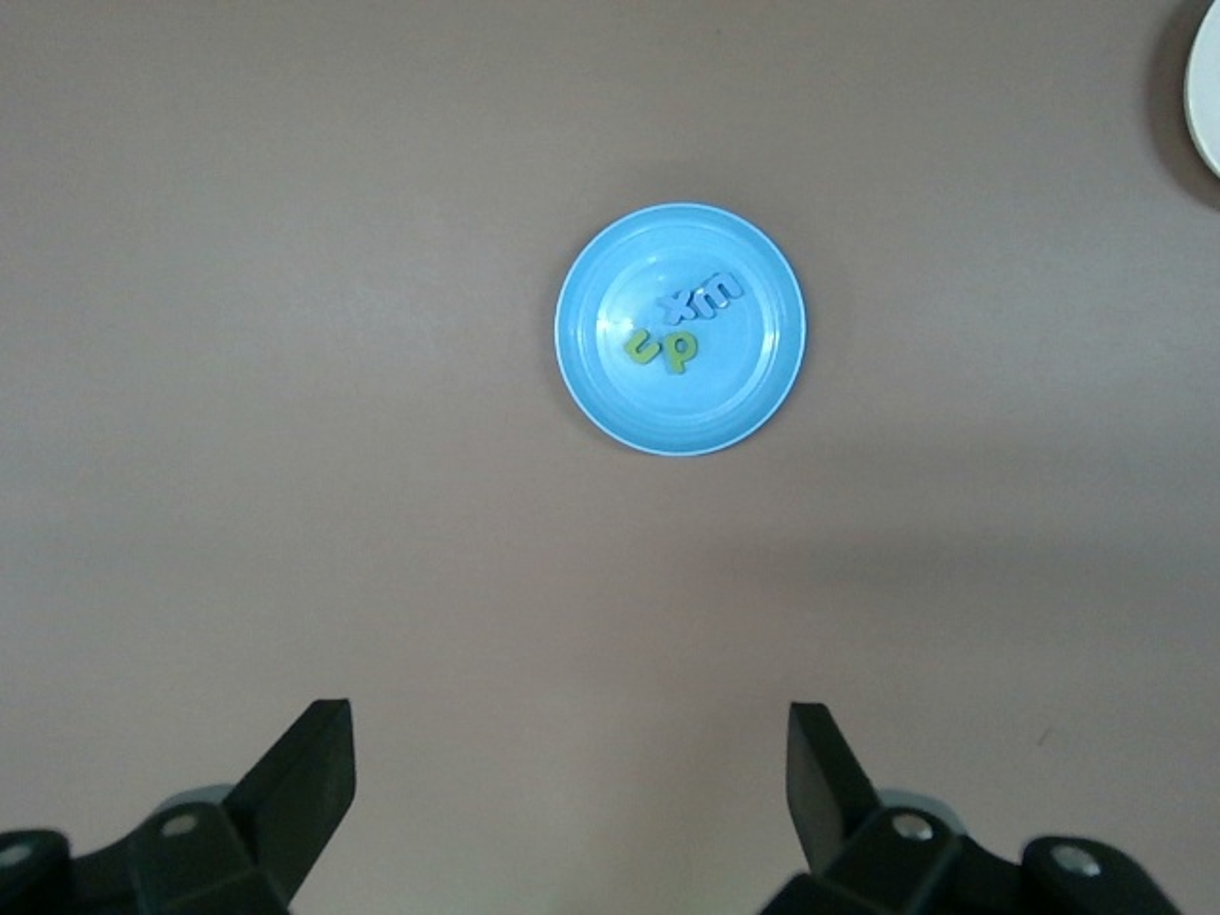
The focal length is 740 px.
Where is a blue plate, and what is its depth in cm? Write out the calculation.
Position in the image: (763, 393)
Edge pixels: (555, 330), (807, 330)
Span in pixels = 807 - 555 = 252 px
Physical span ≈ 20.1 cm
Depth = focal length * physical span / span in pixels = 740 * 20.1 / 252 = 59.0 cm
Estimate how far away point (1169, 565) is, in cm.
61.9
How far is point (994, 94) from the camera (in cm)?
57.7
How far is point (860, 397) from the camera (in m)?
0.61
